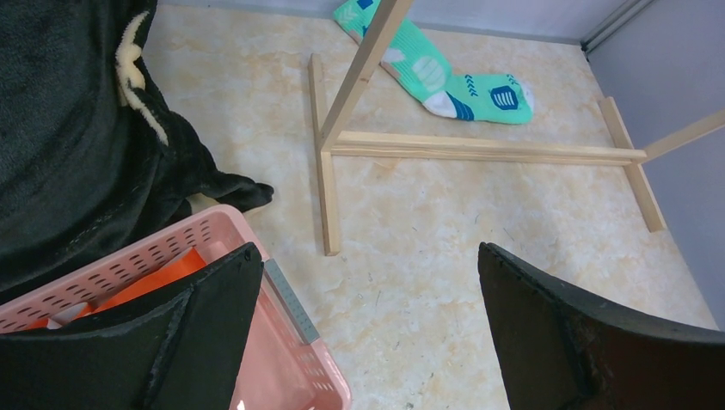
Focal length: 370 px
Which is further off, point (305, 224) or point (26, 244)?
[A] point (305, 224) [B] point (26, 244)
A
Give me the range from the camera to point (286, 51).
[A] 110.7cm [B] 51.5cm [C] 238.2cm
B
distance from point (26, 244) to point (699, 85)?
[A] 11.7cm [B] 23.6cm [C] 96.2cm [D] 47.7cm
C
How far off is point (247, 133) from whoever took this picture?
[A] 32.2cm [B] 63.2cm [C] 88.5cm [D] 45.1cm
D
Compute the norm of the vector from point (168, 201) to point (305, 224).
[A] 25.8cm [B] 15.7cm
B
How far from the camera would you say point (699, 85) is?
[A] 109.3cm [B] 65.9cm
B
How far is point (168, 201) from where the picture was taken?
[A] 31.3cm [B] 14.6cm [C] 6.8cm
A
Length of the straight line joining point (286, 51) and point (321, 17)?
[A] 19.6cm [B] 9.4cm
B
